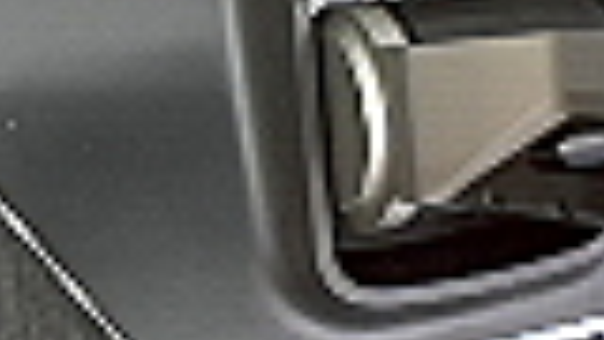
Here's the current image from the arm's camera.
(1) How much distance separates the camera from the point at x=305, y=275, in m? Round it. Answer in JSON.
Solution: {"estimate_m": 0.41}
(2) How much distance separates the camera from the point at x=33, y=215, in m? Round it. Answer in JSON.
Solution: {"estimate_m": 0.35}
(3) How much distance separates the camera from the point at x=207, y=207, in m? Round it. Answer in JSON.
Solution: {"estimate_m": 0.39}
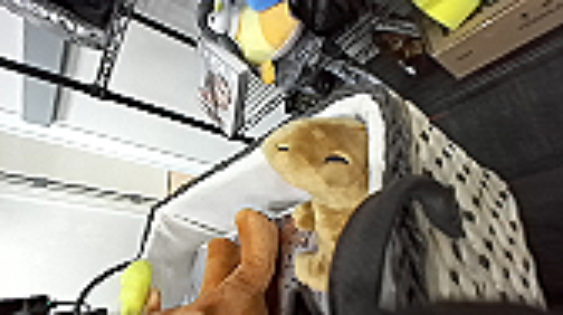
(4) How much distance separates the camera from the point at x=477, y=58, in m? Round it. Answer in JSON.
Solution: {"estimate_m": 0.83}
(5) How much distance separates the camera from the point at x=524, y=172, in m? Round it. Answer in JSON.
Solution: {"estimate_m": 0.71}
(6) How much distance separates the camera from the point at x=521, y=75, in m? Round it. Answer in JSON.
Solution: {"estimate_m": 0.77}
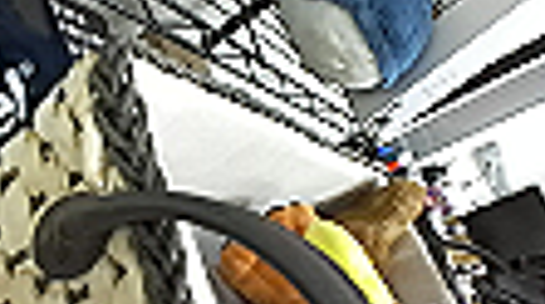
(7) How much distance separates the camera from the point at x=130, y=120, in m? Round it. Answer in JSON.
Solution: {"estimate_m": 0.16}
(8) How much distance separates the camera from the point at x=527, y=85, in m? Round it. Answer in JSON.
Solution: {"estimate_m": 1.75}
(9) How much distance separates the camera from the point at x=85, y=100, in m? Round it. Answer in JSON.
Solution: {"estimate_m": 0.16}
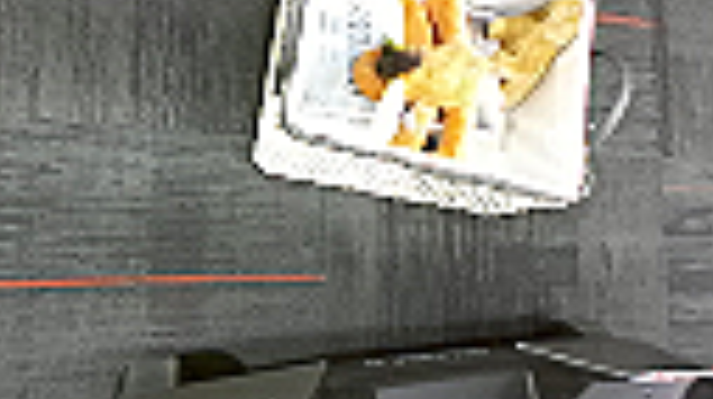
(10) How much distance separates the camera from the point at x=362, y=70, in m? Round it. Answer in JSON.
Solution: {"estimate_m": 0.59}
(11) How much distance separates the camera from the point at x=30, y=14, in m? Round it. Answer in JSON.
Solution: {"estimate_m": 0.60}
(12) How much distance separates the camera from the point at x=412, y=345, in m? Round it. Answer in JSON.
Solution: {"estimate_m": 0.72}
